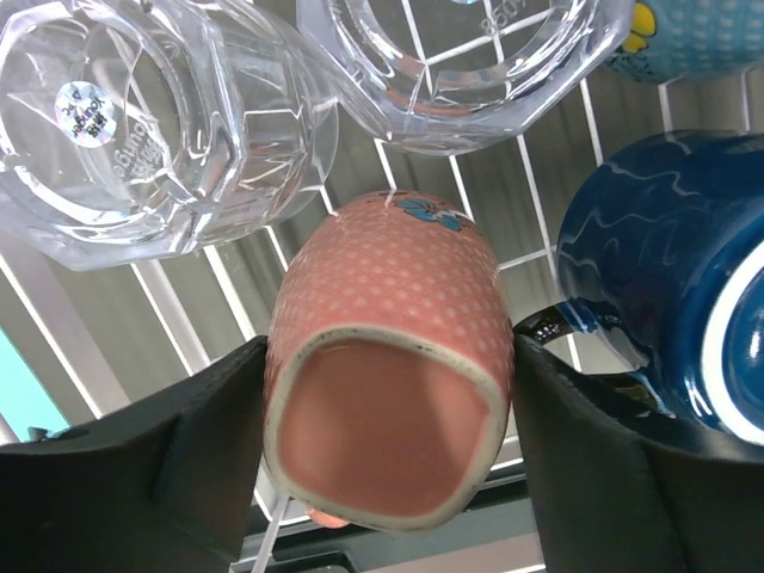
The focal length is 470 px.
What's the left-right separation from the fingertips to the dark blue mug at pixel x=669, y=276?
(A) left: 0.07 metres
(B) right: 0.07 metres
B
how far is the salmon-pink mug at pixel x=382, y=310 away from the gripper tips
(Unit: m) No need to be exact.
0.05 metres.
